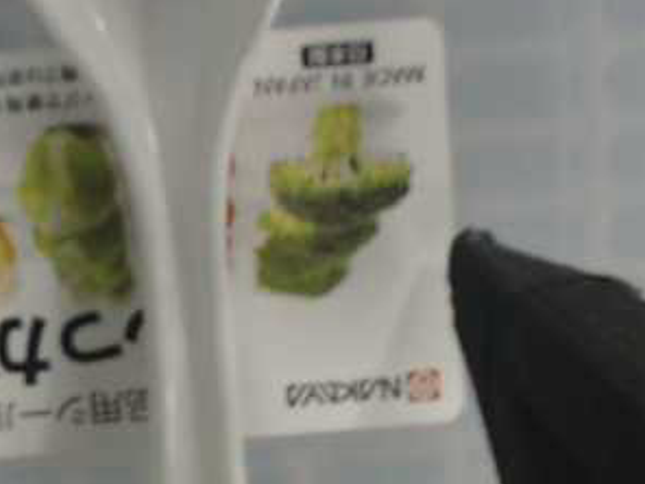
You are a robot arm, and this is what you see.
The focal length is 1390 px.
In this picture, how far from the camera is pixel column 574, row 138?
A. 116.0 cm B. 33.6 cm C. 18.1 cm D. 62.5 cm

C

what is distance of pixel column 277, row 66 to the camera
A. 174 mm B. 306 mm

A

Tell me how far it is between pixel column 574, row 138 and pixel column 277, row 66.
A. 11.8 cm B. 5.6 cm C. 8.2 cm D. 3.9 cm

D

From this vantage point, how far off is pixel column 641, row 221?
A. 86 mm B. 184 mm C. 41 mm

B

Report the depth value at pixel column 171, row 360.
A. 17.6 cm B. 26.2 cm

A

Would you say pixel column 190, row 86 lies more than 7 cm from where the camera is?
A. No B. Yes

B

